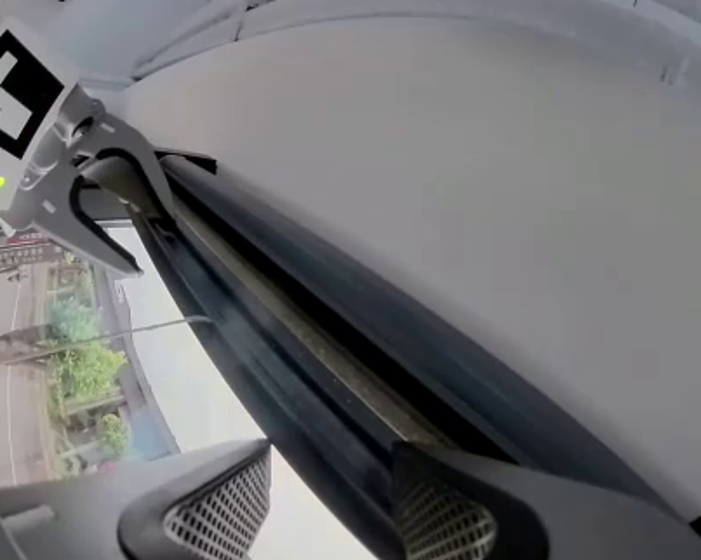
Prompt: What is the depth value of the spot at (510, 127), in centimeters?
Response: About 19.2 cm.

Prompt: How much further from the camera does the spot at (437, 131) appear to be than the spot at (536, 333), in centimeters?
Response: About 3.7 cm.

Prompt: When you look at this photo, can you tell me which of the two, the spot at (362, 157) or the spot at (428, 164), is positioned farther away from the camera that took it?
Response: The spot at (362, 157).

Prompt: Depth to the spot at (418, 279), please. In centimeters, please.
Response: About 25.6 cm.

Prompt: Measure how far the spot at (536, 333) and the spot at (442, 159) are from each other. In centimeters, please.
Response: About 17.2 cm.

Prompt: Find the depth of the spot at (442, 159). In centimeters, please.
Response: About 23.1 cm.

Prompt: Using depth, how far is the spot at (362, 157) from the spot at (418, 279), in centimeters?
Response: About 14.6 cm.

